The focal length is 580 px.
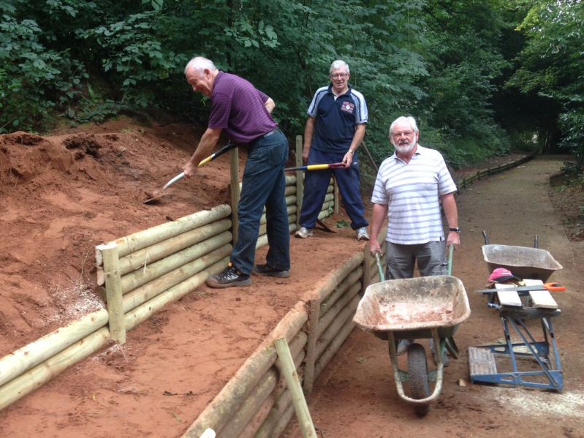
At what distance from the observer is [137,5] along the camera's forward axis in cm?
833

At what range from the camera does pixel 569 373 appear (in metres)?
4.90

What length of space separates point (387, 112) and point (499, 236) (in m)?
3.08

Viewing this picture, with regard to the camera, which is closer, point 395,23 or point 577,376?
point 577,376

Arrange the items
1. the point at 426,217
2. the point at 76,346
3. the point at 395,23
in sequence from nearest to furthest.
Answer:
the point at 76,346 → the point at 426,217 → the point at 395,23

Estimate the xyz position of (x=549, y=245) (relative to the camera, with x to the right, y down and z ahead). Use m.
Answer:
(4.41, 0.45, 9.99)

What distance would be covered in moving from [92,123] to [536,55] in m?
22.4

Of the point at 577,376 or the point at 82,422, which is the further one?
the point at 577,376

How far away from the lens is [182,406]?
2943 mm

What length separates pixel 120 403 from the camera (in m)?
2.93

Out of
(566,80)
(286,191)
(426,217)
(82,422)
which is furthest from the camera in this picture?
(566,80)

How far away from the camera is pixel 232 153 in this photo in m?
5.21

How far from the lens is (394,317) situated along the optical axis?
4376 millimetres

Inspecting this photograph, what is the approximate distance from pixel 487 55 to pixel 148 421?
23875 mm

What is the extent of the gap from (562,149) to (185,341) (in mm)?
34258

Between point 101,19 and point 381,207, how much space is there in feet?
18.5

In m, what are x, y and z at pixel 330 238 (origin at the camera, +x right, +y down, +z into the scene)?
(0.46, 0.24, 6.99)

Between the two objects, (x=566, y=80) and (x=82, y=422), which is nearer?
(x=82, y=422)

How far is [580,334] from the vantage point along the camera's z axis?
19.2 ft

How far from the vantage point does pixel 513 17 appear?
28.0 m

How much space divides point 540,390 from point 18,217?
415 centimetres

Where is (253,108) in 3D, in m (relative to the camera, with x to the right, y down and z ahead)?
(-0.31, -0.90, 4.73)

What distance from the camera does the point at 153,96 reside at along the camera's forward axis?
793cm
